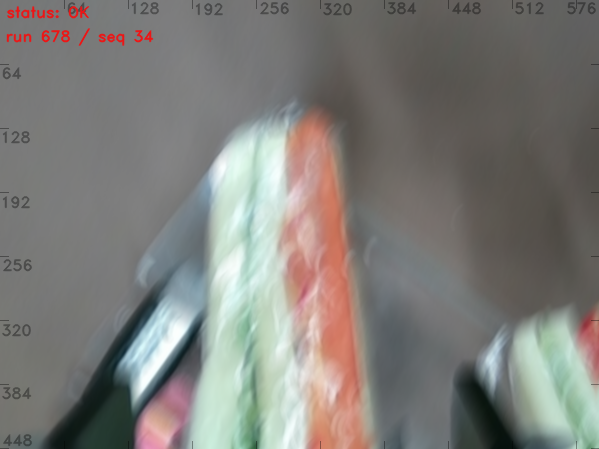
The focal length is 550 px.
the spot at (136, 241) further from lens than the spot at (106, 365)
Yep.
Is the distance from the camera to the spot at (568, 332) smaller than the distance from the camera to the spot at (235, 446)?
Nope.
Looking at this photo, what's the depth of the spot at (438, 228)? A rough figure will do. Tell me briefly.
39 cm, roughly.
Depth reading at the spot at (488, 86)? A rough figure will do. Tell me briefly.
37 cm or so.
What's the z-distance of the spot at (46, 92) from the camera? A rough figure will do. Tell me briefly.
About 38 cm from the camera.
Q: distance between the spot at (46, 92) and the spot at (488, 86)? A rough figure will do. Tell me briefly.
Somewhere around 30 cm.
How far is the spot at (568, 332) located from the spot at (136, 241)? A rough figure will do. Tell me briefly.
roughly 29 cm
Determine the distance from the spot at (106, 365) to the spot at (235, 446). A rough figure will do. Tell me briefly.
~14 cm
